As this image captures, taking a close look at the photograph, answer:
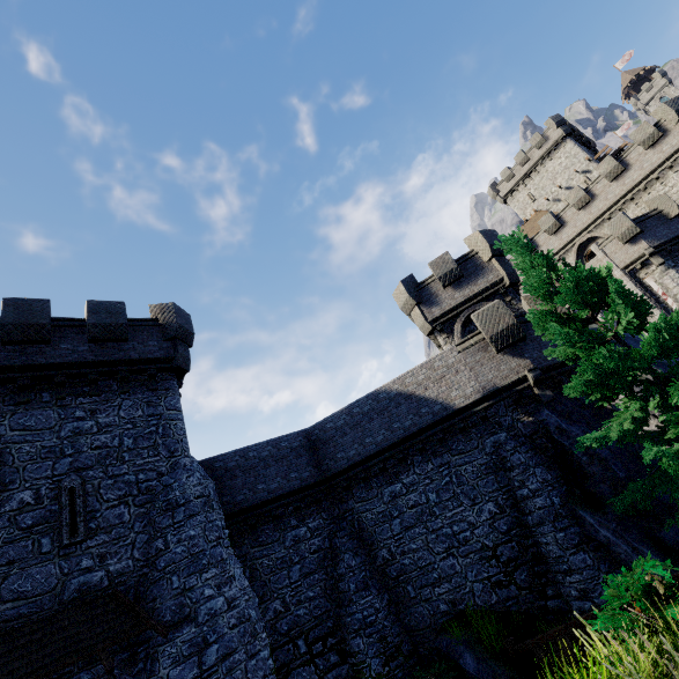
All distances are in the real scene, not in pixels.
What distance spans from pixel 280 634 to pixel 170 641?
5123mm

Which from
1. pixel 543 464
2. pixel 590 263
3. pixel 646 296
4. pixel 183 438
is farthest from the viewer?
pixel 590 263

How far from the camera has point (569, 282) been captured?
1009 cm

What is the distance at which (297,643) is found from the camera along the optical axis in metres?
14.4

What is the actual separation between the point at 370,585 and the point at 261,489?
591 cm

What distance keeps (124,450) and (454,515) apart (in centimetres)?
1290

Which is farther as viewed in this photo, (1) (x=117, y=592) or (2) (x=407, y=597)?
(2) (x=407, y=597)

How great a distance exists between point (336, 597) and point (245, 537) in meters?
4.46

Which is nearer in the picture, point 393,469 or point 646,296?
point 393,469

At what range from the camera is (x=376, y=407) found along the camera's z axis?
17255 mm

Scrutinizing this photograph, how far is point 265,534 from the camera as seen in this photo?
16.1m

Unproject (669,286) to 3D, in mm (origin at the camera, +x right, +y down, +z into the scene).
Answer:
(22852, -3687, 25031)

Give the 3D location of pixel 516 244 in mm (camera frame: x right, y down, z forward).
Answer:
(5829, -3120, 11981)

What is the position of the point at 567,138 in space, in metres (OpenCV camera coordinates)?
(28.00, -24.71, 44.34)

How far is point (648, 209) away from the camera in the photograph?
28.9 meters

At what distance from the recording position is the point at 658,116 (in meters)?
27.9

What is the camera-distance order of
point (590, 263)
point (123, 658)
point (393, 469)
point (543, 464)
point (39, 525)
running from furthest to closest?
point (590, 263), point (393, 469), point (543, 464), point (39, 525), point (123, 658)

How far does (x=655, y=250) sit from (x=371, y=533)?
27.1 meters

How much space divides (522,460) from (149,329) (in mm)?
16269

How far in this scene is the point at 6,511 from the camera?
1128cm

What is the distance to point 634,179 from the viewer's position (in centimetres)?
2924

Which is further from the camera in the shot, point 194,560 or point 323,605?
point 323,605

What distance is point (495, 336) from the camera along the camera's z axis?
49.6 ft
